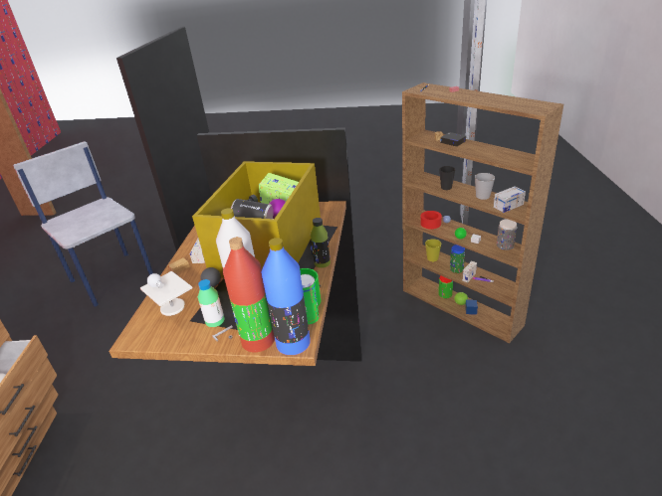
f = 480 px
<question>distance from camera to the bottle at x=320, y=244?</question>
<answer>roughly 1.44 m</answer>
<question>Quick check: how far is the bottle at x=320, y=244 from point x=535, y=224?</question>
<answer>roughly 1.13 m</answer>
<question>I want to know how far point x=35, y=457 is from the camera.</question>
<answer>roughly 2.11 m</answer>
